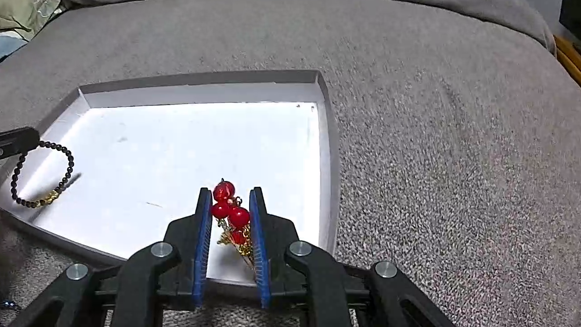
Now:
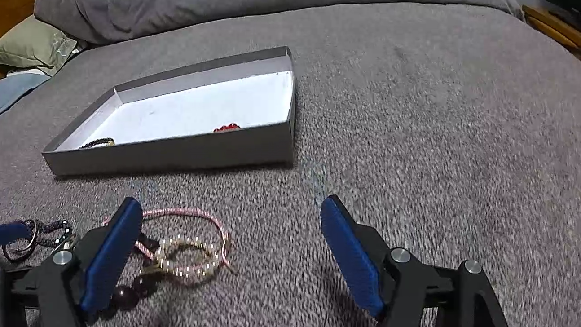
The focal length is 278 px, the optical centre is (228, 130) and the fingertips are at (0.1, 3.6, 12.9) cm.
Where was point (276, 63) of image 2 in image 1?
[299, 90]
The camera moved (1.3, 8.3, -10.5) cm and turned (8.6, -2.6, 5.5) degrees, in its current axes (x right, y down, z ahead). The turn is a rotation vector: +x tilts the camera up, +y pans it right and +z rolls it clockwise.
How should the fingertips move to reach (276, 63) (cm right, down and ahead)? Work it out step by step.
Match in image 1: (299, 90)
Lens distortion: small
Without the rotation = (299, 90) rotated by (-8.6, 2.6, -5.5) degrees = (309, 125)
Parallax in y = 125 - 63 = 62 px
Pixels from centre = 125 - 130 = -5 px
Depth = (focal length * move down - pixels from centre * move ahead) / parallax = (278 * 8.3 - (-5) * (-10.5)) / 62 = (2307.4 - 52.5) / 62 = 2254.9 / 62 = 36.4 cm
Right of the camera ~ 6.5 cm
Down from the camera ~ -9.1 cm
Offset = (right, down, depth) - fingertips = (6.5, -9.1, 36.4) - (0.1, 3.6, 12.9) = (6.4, -12.7, 23.5) cm
Is that point where the fingertips would close? no
